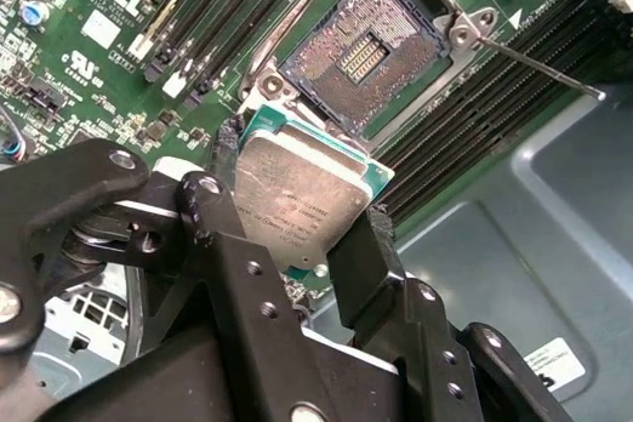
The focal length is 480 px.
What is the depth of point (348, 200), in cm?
13.9
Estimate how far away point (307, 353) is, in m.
0.08
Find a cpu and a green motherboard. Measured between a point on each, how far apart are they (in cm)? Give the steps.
Cpu: at (292, 180), depth ≈ 13.9 cm
Green motherboard: at (57, 4), depth ≈ 20.3 cm
Difference across the image ≈ 12.5 cm
Depth difference = 20.3 - 13.9 = 6.4 cm
Straight-line distance = √(difference across the image² + depth difference²) = √(12.5² + 6.4²) = 14.0 cm
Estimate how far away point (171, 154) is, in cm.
24.2
